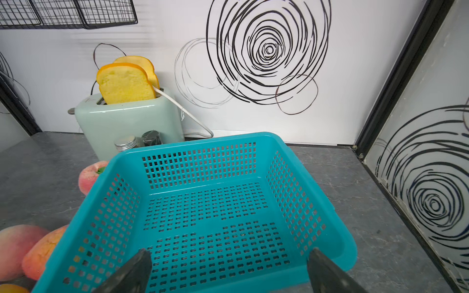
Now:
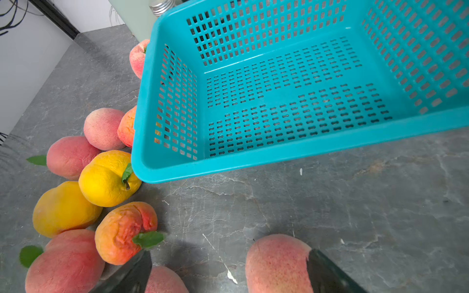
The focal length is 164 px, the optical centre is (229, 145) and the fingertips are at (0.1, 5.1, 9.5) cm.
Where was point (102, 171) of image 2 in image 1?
out of view
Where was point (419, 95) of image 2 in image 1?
[297, 239]
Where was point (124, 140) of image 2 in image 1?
[27, 271]
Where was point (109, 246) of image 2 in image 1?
out of view
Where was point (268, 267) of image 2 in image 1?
out of view
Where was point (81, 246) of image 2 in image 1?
out of view
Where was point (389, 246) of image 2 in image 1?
out of view
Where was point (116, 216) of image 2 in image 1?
out of view
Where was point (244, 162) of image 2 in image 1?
out of view
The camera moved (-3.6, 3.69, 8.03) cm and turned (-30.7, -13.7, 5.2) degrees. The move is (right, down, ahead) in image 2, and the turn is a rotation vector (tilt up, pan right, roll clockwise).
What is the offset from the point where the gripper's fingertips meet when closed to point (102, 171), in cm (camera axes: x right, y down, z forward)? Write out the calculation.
In image 1: out of view, so can't triangulate
Estimated depth ≈ 22.4 cm
Right of the camera ≈ -17.3 cm
Down from the camera ≈ 3.3 cm
From the fingertips = (right, down, depth) - fingertips = (-17.3, 3.3, 22.4) - (0.1, 5.1, 9.5) = (-17.4, -1.8, 12.9) cm
Would closing now pinch that exact spot? no
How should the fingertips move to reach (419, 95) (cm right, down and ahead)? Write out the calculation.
In image 1: (297, 239)
Lens distortion: small
Corrected for the turn = (297, 239) rotated by (30.7, 13.7, -5.2) degrees = (340, 139)
Disparity in x = 340 - 419 = -79 px
Pixels from centre = 340 - 229 = 111 px
Depth = (focal length * move right - pixels from centre * move ahead) / disparity = (164 * (-3.6) - 111 * 8.03) / (-79) = (-590.4 - 891.33) / (-79) = -1481.73 / (-79) = 18.8 cm
Right of the camera ≈ 21.8 cm
Down from the camera ≈ -5.4 cm
From the fingertips = (right, down, depth) - fingertips = (21.8, -5.4, 18.8) - (0.1, 5.1, 9.5) = (21.7, -10.5, 9.3) cm
Would closing now pinch that exact spot? no
